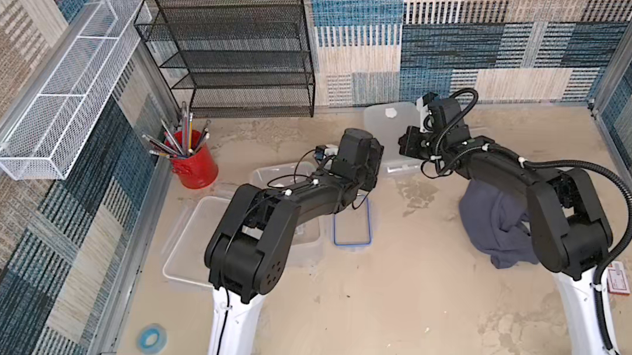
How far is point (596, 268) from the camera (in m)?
0.605
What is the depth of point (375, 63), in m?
1.154
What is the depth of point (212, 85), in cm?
116.9
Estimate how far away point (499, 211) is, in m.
0.946
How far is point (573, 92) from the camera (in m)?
1.243
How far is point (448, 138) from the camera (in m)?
0.846
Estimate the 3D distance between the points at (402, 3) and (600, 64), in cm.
56.2
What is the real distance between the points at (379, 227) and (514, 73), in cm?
56.4
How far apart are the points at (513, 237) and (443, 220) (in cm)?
16.3
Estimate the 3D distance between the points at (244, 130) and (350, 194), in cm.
50.5
